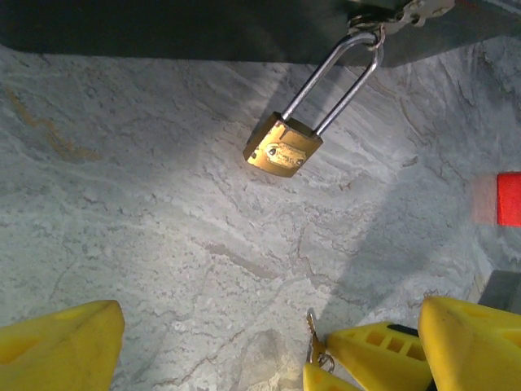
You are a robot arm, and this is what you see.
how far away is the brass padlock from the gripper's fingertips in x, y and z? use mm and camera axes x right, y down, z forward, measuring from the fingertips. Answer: (8, -59, 50)
